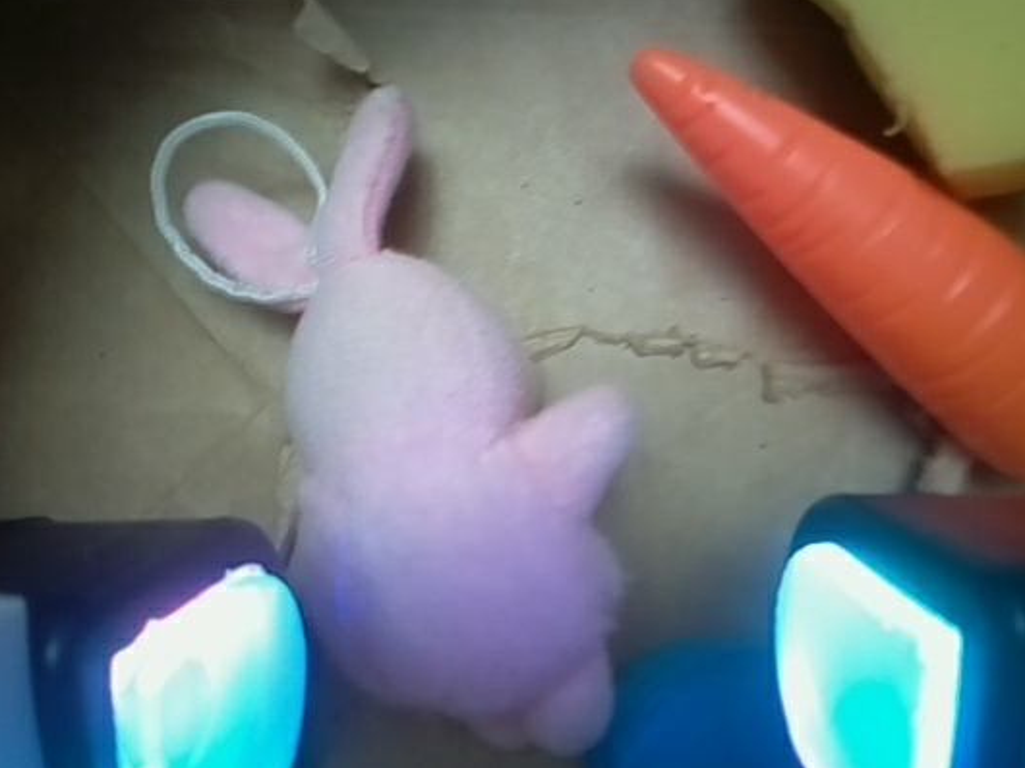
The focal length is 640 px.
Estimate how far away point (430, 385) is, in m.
0.08
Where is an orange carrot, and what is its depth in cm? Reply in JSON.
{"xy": [904, 271], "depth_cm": 8.7}
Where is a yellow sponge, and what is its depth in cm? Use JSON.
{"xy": [971, 0], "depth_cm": 7.7}
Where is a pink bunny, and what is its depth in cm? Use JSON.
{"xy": [428, 494], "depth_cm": 7.9}
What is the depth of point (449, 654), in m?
0.08
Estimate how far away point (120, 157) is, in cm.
11.6
